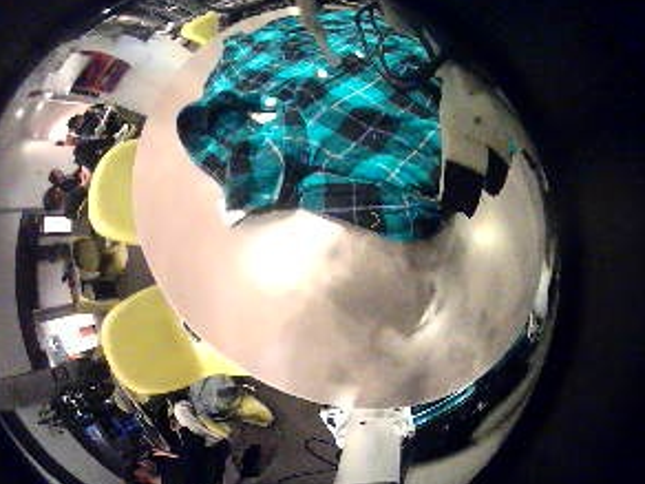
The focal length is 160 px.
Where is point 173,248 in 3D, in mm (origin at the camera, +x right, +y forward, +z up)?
(-210, 173, -3)

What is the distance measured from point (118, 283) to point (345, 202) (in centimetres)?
363.5

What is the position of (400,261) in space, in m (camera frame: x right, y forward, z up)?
(0.067, 0.142, -0.015)

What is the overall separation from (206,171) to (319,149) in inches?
5.15

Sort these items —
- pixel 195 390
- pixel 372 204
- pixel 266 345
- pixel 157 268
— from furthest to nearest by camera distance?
pixel 195 390 > pixel 157 268 > pixel 266 345 > pixel 372 204

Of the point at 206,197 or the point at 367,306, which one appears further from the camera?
the point at 206,197

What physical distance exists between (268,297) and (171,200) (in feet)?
0.696

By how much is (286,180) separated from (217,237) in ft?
0.352

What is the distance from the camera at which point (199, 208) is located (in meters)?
0.169

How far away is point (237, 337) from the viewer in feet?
0.506

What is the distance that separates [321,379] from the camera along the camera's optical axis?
0.141 m

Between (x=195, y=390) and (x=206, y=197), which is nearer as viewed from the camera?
(x=206, y=197)

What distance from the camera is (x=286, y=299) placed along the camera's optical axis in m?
0.151

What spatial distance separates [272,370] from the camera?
0.482ft

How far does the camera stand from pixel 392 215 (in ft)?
0.419

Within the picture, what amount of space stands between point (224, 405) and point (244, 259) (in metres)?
1.238

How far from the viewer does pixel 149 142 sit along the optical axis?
0.202 metres

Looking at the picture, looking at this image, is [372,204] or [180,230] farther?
[180,230]

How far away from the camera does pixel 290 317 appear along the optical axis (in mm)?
149

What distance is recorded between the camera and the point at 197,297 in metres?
0.164

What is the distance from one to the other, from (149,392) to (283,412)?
1137 millimetres

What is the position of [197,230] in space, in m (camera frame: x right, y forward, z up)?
(-0.152, 0.168, 0.019)

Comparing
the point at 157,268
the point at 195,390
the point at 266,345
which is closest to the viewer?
the point at 266,345
